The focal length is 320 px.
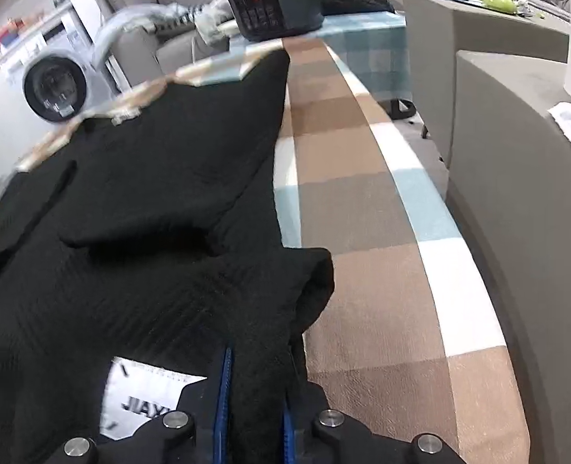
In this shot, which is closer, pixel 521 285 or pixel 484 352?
pixel 484 352

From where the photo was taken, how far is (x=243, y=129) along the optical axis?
26.1 cm

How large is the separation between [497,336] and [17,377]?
0.900ft

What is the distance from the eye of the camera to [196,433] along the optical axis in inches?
2.72

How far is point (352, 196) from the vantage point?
20.6 cm

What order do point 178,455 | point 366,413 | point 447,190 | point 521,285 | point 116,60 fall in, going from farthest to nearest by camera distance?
point 116,60 → point 447,190 → point 521,285 → point 366,413 → point 178,455

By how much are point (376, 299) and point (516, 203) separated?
159 millimetres

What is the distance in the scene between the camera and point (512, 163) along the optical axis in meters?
0.200

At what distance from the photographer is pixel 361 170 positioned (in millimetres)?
221

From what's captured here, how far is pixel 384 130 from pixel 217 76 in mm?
322

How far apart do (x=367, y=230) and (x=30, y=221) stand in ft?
1.112

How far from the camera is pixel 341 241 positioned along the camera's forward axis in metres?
0.182

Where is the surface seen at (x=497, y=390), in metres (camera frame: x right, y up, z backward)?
(0.097, -0.064, -0.108)

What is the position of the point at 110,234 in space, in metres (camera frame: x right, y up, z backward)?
(-0.115, 0.001, -0.193)

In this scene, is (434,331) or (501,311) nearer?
(434,331)

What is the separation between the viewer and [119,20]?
138.3cm

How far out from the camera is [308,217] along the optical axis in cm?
20.1

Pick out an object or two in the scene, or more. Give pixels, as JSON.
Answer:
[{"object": "grey counter", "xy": [540, 253]}]
